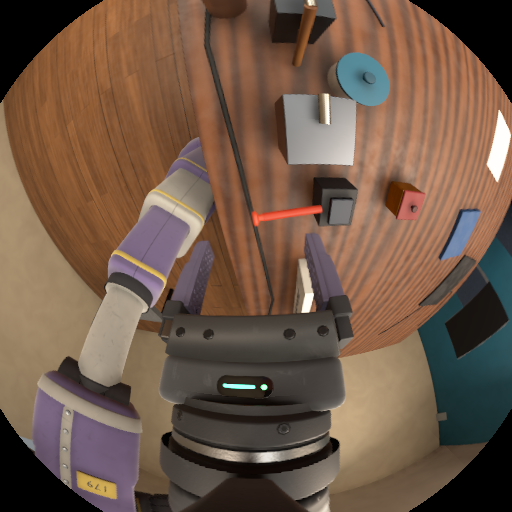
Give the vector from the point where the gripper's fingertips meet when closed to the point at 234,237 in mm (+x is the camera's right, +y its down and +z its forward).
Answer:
(-60, -43, 358)

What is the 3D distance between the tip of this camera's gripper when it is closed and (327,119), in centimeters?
17.8

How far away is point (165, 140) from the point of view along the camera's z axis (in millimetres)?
907

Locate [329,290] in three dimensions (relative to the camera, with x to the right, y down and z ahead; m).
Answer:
(0.037, 0.017, 0.084)

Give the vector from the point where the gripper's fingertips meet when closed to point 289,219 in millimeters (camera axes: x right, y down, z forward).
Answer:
(84, -85, 313)

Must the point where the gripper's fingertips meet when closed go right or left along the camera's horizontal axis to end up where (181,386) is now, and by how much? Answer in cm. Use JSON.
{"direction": "left", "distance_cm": 2.8}

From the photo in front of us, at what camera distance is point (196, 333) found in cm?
6.5

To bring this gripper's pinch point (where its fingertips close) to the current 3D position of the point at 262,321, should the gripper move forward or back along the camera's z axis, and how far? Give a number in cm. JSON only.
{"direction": "back", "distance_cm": 6.3}

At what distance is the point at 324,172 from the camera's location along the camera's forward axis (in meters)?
0.35

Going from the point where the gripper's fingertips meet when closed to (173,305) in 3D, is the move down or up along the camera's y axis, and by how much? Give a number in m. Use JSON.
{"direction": "down", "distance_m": 0.034}

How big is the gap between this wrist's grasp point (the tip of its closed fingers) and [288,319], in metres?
0.07

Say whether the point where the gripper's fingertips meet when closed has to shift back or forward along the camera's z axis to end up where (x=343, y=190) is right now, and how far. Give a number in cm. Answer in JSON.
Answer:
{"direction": "forward", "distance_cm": 17.8}

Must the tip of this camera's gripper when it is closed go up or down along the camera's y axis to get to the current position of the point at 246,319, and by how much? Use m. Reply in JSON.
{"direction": "down", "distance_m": 0.033}

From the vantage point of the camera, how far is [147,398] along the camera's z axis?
2222 millimetres

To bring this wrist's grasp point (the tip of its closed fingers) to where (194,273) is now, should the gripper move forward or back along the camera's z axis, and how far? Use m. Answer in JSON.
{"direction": "back", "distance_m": 0.026}

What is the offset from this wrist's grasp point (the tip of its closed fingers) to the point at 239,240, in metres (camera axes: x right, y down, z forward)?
(-0.047, -0.035, 0.365)

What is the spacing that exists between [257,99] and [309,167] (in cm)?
18.2

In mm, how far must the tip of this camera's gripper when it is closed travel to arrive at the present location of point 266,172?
289

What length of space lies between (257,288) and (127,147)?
1.32 m

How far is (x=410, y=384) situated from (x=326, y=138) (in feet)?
13.36
